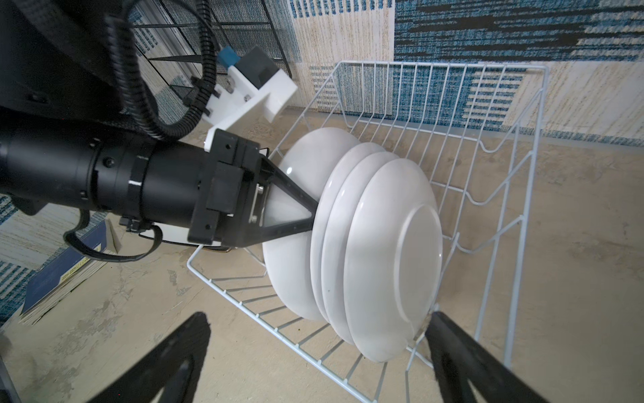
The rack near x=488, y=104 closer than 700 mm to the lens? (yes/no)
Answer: Yes
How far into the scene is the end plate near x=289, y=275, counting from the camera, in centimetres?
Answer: Depth: 20.5 cm.
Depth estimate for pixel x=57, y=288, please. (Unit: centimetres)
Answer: Its depth is about 45.4 cm.
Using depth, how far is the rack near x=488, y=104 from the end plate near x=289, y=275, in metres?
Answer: Estimated: 0.463 m.
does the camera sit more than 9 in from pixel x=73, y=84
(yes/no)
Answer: No
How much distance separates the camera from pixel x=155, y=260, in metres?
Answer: Somewhere near 0.457 m.
